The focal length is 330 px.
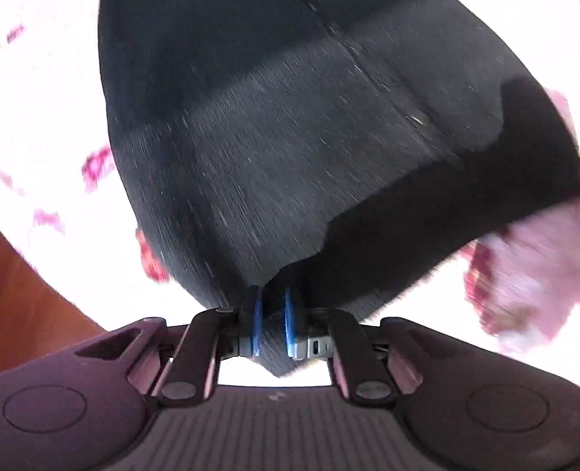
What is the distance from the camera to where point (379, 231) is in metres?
0.19

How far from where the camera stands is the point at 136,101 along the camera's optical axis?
22.6cm

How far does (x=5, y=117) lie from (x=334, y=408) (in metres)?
0.38

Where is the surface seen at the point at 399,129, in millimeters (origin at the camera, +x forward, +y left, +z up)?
(214, -77, 72)

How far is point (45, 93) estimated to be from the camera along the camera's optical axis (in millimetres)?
239

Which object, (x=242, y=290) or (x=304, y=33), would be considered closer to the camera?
(x=242, y=290)

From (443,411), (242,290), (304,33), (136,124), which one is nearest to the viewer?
(443,411)

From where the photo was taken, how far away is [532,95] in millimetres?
236

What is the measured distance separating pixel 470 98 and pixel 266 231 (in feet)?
0.67

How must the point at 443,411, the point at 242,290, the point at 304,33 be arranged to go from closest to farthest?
the point at 443,411 → the point at 242,290 → the point at 304,33

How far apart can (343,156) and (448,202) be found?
0.247ft

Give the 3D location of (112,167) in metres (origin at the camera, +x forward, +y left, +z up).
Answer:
(0.211, 0.127, 0.048)

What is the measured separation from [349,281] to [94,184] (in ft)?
0.61

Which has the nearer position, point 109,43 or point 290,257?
point 290,257

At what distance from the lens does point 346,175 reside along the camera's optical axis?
203 mm

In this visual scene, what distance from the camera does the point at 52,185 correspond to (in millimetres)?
208

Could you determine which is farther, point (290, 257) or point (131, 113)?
point (131, 113)

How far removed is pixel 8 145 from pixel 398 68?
1.176 ft

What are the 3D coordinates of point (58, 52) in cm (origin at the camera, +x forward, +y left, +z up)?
(26.4, 26.0, 20.3)

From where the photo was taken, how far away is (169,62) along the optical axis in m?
0.24

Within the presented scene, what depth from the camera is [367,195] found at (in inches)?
7.79

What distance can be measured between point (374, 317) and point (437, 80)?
0.20 metres

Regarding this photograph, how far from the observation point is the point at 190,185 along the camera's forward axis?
20.2 centimetres
